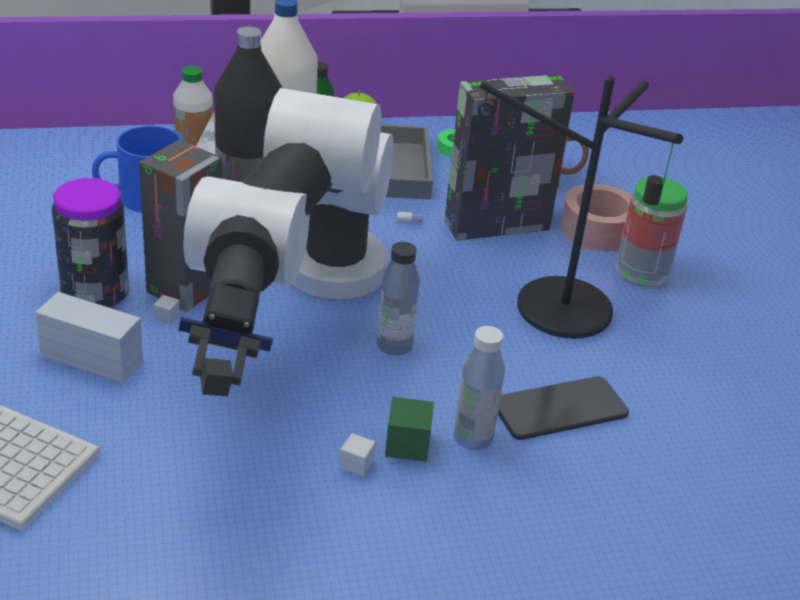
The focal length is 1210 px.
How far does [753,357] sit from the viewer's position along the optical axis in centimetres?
155.3

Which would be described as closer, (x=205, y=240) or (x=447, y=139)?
(x=205, y=240)

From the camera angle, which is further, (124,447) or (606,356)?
(606,356)

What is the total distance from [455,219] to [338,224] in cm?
23.0

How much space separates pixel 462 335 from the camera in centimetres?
154.3

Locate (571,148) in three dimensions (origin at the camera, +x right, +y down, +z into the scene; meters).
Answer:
(0.280, -0.247, 1.967)

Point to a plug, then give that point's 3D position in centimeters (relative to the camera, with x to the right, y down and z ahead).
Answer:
(408, 217), at (1.2, -11.9, 173.7)

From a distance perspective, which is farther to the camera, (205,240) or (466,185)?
(466,185)

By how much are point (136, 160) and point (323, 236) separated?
0.305m

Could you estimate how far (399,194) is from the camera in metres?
1.798

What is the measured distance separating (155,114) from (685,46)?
3.073 ft

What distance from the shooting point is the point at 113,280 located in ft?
4.941

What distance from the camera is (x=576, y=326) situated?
5.098ft

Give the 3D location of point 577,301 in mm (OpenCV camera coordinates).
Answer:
(235, 2, 1599)

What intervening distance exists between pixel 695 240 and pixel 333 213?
0.571 meters

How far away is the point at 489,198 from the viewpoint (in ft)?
5.549

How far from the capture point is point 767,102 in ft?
7.397

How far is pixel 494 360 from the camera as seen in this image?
1.307 meters

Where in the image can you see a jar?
(652, 235)
